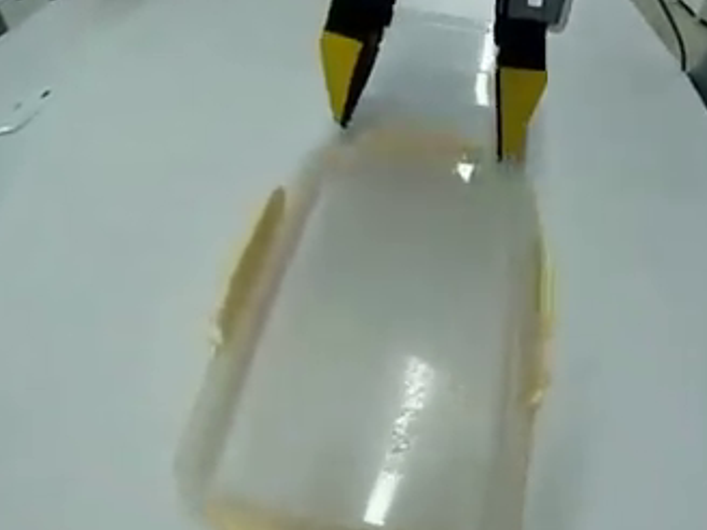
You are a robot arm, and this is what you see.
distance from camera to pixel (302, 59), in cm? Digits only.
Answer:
31.2
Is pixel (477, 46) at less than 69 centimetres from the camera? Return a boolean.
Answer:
True
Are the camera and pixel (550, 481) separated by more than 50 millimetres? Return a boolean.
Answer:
True
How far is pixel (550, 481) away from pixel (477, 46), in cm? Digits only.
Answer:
31.4
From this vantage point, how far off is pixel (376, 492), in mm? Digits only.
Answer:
129
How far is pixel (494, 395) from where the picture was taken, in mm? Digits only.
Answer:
147
